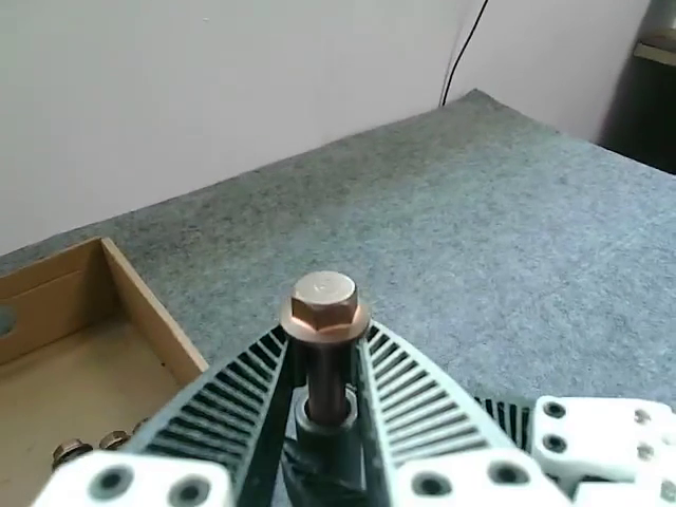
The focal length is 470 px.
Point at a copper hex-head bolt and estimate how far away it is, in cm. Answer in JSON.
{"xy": [324, 316], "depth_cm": 11.1}
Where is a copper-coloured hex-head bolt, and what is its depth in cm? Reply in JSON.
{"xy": [74, 448], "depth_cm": 26.2}
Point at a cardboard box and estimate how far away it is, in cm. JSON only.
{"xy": [95, 354], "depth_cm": 31.5}
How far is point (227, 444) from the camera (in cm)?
8.3
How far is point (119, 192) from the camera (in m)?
0.411
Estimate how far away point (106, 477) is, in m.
0.069
